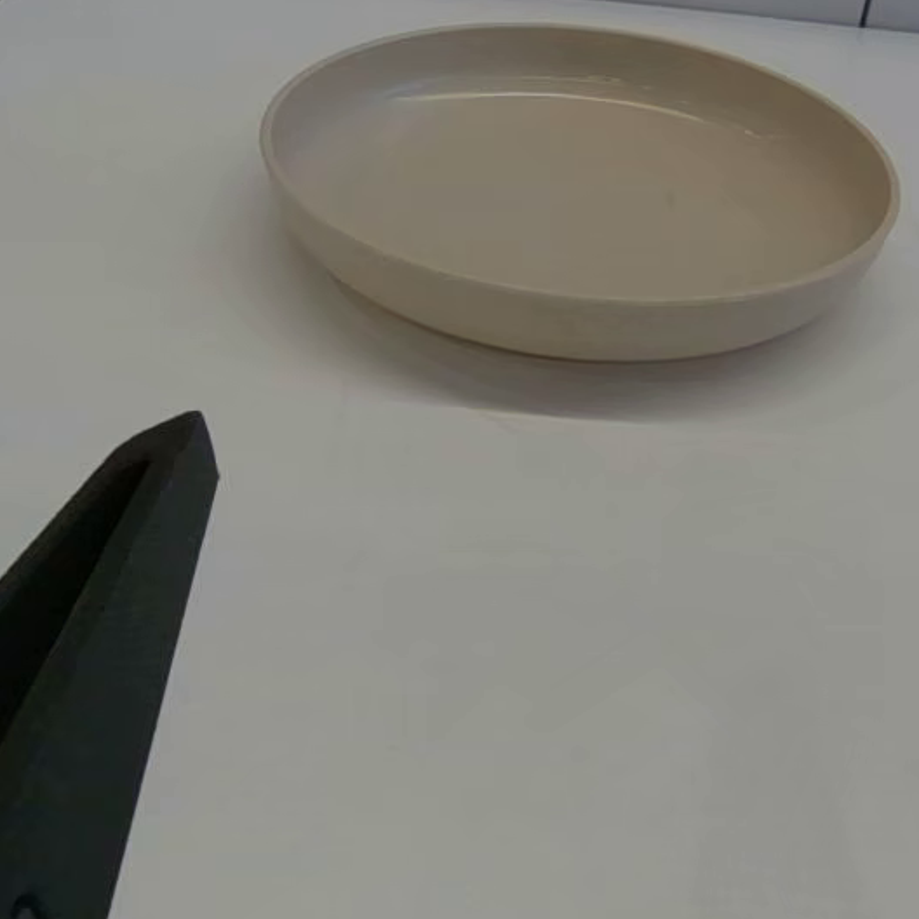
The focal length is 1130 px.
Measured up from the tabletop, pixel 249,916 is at 0 centimetres.
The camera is 19 centimetres above the tabletop.
